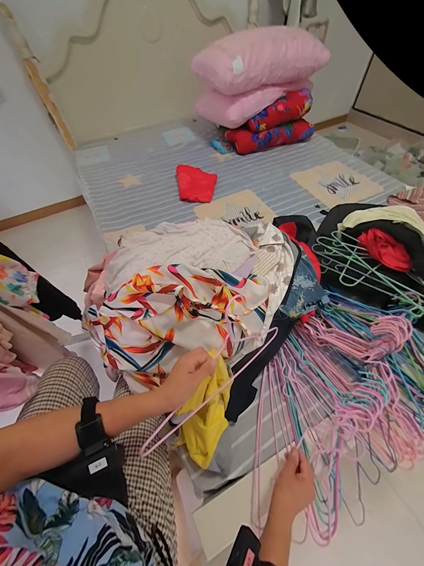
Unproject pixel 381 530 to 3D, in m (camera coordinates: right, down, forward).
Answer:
(0.572, 0.837, 0.770)

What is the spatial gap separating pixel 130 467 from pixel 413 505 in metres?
1.074

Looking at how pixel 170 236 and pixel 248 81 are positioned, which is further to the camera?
pixel 248 81

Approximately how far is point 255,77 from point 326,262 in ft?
3.445

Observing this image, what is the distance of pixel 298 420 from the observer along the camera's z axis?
601mm

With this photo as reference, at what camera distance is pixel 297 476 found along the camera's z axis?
443 mm

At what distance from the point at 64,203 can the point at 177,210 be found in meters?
1.280

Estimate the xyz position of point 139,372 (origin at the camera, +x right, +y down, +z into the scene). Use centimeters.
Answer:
(-17.6, 21.8, 55.5)

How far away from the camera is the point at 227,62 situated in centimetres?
121.2

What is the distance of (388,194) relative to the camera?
110.8 centimetres

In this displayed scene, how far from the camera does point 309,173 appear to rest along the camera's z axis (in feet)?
4.249

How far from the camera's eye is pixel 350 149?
6.377ft

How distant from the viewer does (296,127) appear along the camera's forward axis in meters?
1.374

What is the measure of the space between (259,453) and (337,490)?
6.78 inches

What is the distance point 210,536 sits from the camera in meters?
0.487

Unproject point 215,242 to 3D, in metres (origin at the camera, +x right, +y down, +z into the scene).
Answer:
(0.011, -0.112, 0.637)

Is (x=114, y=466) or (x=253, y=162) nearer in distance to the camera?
(x=114, y=466)

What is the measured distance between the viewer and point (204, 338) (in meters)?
0.617

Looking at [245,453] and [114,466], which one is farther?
[245,453]

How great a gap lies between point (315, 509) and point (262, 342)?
14.25 inches

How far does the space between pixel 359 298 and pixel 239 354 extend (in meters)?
0.493

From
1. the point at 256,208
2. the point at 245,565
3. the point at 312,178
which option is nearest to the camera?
the point at 245,565

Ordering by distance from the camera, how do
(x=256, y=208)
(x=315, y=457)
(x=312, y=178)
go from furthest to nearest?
(x=312, y=178)
(x=256, y=208)
(x=315, y=457)
